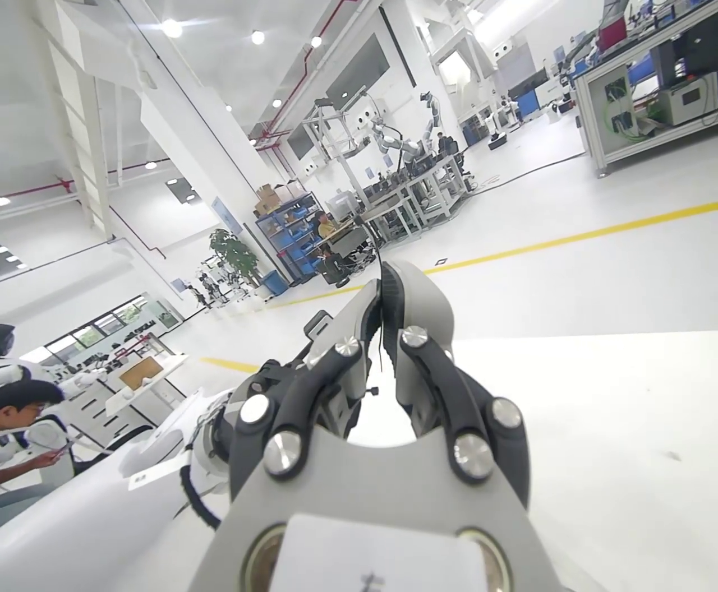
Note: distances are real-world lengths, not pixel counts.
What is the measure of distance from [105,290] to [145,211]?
6.641 feet

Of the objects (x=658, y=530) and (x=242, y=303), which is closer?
(x=658, y=530)

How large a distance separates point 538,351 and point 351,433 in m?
0.387

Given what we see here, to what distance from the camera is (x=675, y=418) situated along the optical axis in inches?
11.16

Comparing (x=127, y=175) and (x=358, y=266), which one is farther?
(x=127, y=175)

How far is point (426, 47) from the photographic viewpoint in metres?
5.520

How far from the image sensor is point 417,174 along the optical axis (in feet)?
12.621

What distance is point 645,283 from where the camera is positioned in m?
1.255

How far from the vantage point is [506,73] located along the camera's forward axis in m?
5.318

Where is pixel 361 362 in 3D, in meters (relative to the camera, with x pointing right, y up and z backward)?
(-0.006, -0.029, -0.084)

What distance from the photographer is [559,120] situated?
4826 millimetres

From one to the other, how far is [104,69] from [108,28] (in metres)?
0.687

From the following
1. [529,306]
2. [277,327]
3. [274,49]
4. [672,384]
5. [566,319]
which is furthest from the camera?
[274,49]

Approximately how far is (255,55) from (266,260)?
4396 mm

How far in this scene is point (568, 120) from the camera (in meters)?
4.543

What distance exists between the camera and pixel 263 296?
5614mm

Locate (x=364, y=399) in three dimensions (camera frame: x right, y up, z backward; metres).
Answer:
(-0.037, -0.277, -0.560)

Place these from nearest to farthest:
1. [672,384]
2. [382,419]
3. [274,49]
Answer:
1. [672,384]
2. [382,419]
3. [274,49]

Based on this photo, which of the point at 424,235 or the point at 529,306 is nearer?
the point at 529,306

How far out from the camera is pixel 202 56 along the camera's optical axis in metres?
4.825

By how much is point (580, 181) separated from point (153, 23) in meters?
6.891

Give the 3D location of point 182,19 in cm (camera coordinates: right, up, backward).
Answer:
(-346.5, 450.6, -433.7)

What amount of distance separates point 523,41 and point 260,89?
5716 mm
